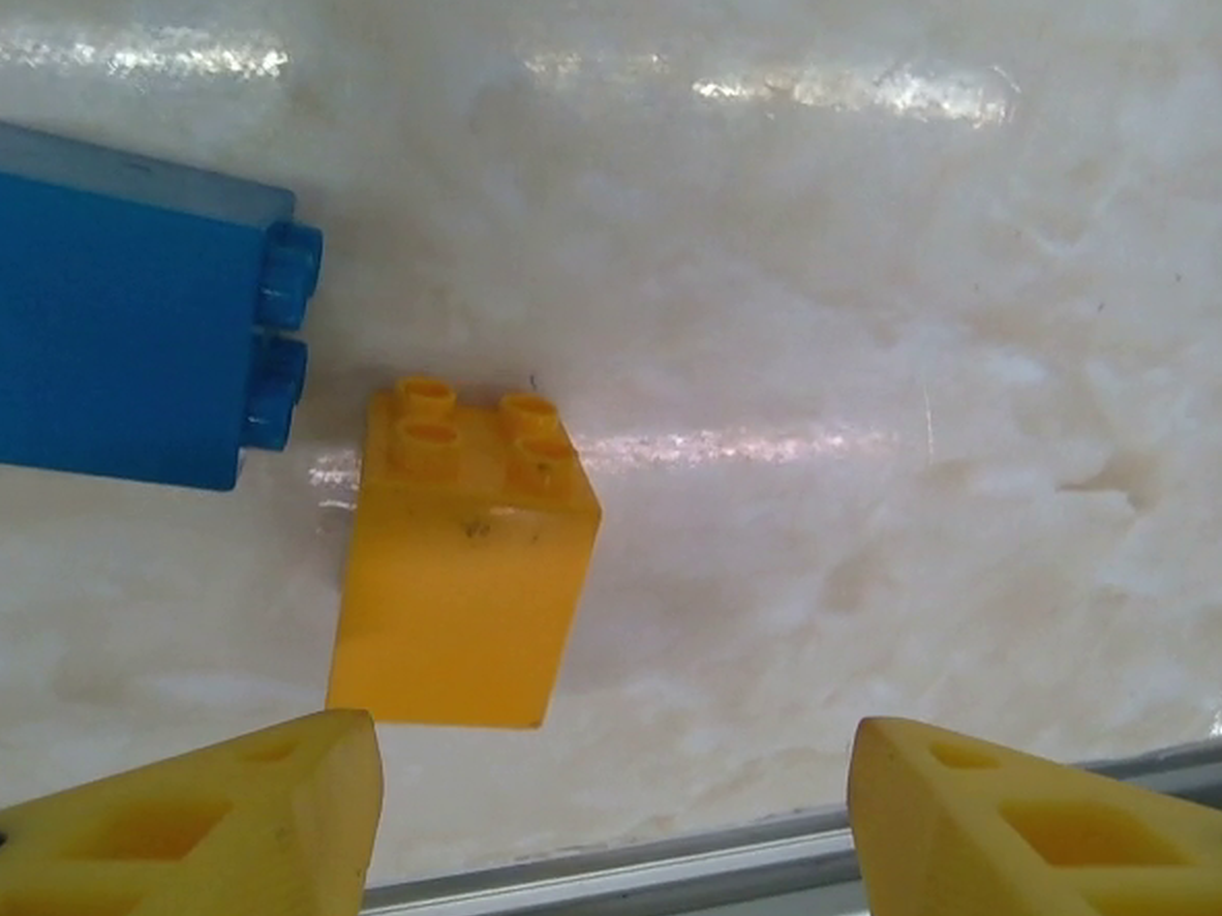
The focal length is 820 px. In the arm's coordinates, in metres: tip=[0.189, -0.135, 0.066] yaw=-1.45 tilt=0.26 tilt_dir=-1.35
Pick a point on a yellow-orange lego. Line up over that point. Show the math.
Yellow-orange lego: at (464, 577)
Going straight down, the gripper lands at: (574, 639)
Error right in the image ≈ -0.015 m
Error up in the image ≈ 0.013 m
Image right, in the arm's axes = (cos(yaw), sin(yaw)) = (cos(-1.45), sin(-1.45)) = (0.121, -0.993)
Image up, in the arm's axes = (-sin(yaw), cos(yaw)) = (0.993, 0.121)
Move = error right × image right + error up × image up = -0.015 × (0.121, -0.993) + 0.013 × (0.993, 0.121) = (0.011, 0.016) m
Goal = tip + move = (0.189, -0.135) + (0.011, 0.016) = (0.200, -0.119) m
Length of the move = √(0.011² + 0.016²) = 0.019 m
Already lined up (within 0.02 m)? 0.019 < 0.02, so yes
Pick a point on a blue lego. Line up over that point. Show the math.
Blue lego: at (104, 338)
Going straight down, the gripper lands at: (574, 639)
Error right in the image ≈ -0.050 m
Error up in the image ≈ 0.046 m
Image right, in the arm's axes = (cos(yaw), sin(yaw)) = (cos(-1.45), sin(-1.45)) = (0.121, -0.993)
Image up, in the arm's axes = (-sin(yaw), cos(yaw)) = (0.993, 0.121)
Move = error right × image right + error up × image up = -0.050 × (0.121, -0.993) + 0.046 × (0.993, 0.121) = (0.040, 0.055) m
Goal = tip + move = (0.189, -0.135) + (0.040, 0.055) = (0.229, -0.080) m
Length of the move = √(0.040² + 0.055²) = 0.068 m
Already lined up (within 0.02 m)? 0.068 ≥ 0.02, so no
